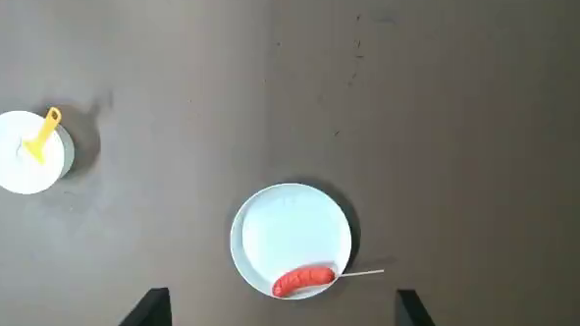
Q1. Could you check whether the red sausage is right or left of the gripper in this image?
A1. Right.

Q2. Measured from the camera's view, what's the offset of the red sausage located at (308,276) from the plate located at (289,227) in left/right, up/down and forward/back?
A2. 30 mm to the right, 71 mm down and 15 mm back.

